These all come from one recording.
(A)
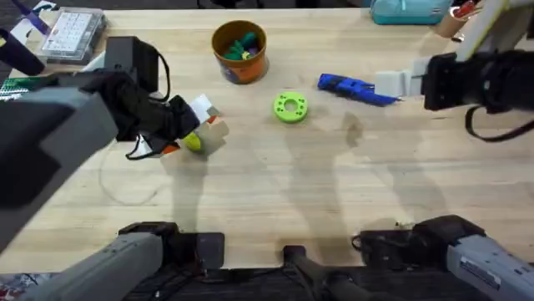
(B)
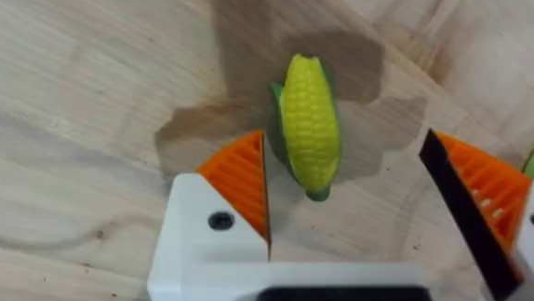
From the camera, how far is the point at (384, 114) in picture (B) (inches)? 7.1
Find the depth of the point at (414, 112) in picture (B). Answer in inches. 7.2
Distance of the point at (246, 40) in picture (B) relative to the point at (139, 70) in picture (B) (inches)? 2.0
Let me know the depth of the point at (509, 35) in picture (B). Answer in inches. 6.2
